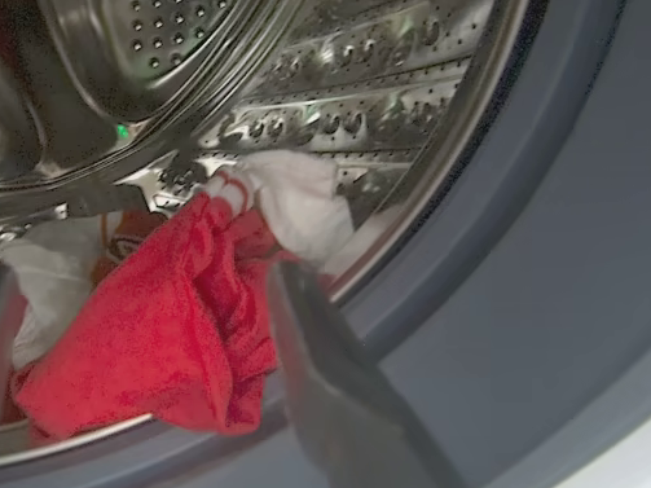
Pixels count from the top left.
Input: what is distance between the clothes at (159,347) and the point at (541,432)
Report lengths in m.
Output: 0.125 metres
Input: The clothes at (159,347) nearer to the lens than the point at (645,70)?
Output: no
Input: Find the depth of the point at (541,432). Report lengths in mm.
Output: 195 millimetres
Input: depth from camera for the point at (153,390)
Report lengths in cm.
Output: 23.7 centimetres
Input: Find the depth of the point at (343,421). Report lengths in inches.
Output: 3.1 inches
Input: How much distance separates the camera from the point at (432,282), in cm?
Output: 23.9 centimetres
